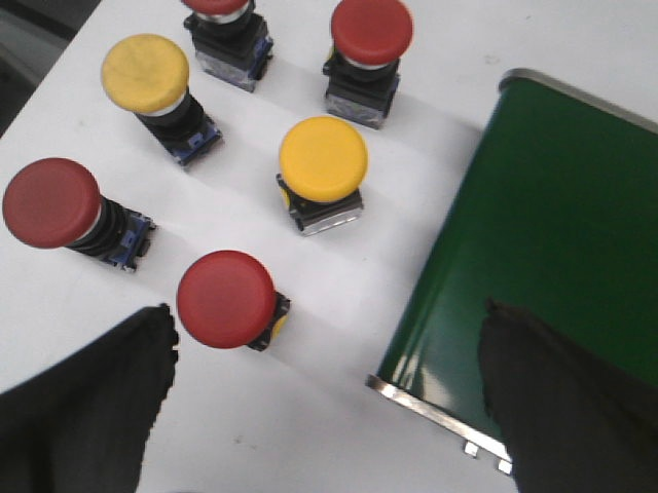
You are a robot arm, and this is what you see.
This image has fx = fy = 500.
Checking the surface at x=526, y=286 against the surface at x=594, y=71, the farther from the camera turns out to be the surface at x=594, y=71.
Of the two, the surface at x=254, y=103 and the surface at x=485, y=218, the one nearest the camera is the surface at x=485, y=218.
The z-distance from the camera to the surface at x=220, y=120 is 29.7 cm.
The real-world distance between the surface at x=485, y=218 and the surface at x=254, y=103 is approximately 15.6 cm.
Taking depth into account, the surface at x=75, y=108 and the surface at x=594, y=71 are 31.2 cm apart.
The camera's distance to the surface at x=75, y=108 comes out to 29.6 cm.
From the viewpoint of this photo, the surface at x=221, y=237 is 27.9 cm away.
